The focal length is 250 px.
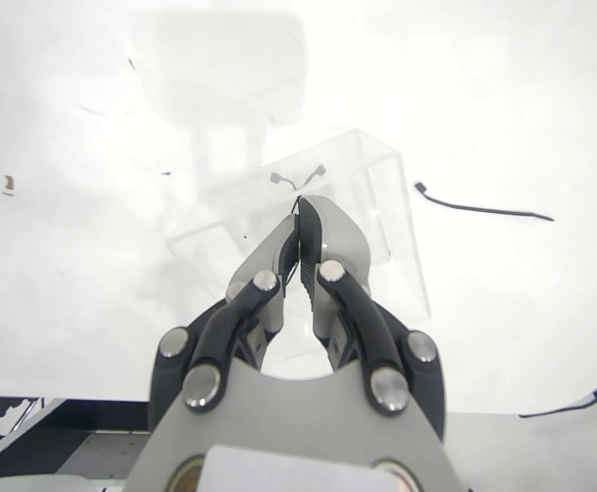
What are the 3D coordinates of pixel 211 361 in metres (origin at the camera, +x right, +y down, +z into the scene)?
(-0.022, 0.028, 0.067)

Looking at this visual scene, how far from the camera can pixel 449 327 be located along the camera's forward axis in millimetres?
213

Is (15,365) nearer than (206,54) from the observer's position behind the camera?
No

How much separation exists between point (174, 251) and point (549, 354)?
0.339 m

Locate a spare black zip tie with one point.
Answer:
(482, 209)

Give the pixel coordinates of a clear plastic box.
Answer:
(391, 170)

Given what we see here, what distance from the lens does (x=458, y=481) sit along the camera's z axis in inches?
2.09

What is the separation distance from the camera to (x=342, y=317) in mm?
78

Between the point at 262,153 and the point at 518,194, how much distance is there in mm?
150

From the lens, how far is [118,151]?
112 mm

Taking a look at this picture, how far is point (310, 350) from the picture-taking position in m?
0.218

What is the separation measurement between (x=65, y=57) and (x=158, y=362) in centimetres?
12.2

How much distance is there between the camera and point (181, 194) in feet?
0.417

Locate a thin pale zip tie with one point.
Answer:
(292,185)

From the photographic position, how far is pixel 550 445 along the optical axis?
2302 mm

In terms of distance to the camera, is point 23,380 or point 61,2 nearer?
point 61,2

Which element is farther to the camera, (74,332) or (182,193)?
(74,332)

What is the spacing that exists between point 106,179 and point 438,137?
17.0 cm

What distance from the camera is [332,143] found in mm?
117

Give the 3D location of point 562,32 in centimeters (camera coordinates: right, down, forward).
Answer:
(11.4, -9.3, 9.4)
